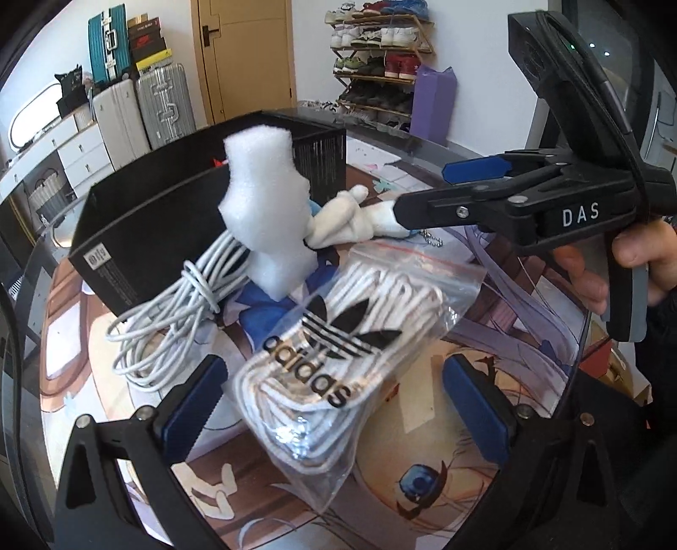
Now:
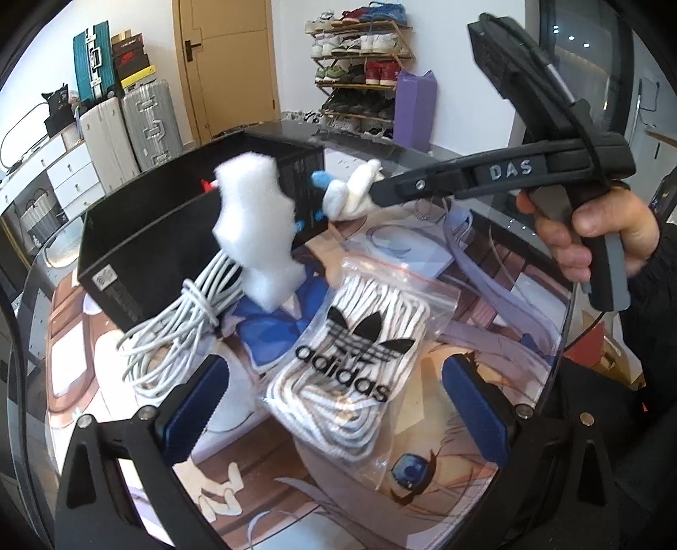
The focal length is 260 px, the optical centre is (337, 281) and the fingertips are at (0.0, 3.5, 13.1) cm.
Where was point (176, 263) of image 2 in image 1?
[178, 244]
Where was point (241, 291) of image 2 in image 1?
[246, 276]
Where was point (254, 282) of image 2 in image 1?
[261, 267]
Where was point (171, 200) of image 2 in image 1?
[177, 177]
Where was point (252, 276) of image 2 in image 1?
[259, 261]
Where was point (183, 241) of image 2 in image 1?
[186, 220]
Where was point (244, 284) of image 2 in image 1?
[250, 269]
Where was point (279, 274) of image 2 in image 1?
[288, 260]
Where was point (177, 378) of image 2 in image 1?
[173, 366]
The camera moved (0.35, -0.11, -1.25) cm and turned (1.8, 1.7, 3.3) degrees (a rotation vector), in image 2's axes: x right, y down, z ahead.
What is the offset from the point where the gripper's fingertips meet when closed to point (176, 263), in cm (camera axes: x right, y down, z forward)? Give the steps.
In image 1: (178, 244)
Lens distortion: significant, but it mostly cancels in the depth
Without the rotation = (178, 244) rotated by (-1.8, -1.7, -3.3) degrees = (166, 261)
Disparity in x = 166 - 176 = -10 px
Pixels from centre = 166 - 337 = -171 px
Depth = (focal length · move right - pixels from centre · move ahead) / disparity = (260 · 0.35 - (-171) · (-1.25)) / (-10) = (91 - 213.75) / (-10) = -122.75 / (-10) = 12.3 cm
Right of the camera ≈ -8.9 cm
Down from the camera ≈ -1.0 cm
Offset = (right, down, depth) - fingertips = (-8.9, -1.0, 12.3) - (0.0, 3.5, 13.1) = (-8.9, -4.5, -0.8) cm
Would closing now pinch that exact spot? no
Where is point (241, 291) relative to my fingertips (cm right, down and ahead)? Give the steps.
In image 1: (246, 276)
Lens distortion: small
Without the rotation = (246, 276) rotated by (-1.8, -1.7, -3.3) degrees = (237, 290)
Disparity in x = 237 - 241 = -4 px, too small to triangulate
Depth by eye ≈ 15.5 cm
Right of the camera ≈ -6.0 cm
Down from the camera ≈ 0.6 cm
Offset = (right, down, depth) - fingertips = (-6.0, 0.6, 15.5) - (0.0, 3.5, 13.1) = (-6.0, -2.9, 2.4) cm
Would closing now pinch that exact spot? no
